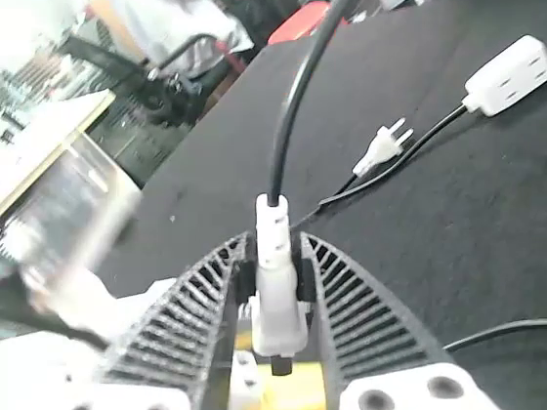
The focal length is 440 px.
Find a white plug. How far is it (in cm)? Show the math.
Location: (524, 66)
Opposite edges: (492, 58), (521, 99)
Size in pixels = √((521 - 492)² + (99 - 58)²) = 50 px
Real size ≈ 3.4 cm
Depth = focal length × real size / size in pixels = 440 × 3.4 / 50 = 29.9 cm
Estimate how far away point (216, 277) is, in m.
0.109
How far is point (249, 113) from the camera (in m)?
0.661
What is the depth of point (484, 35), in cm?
39.0
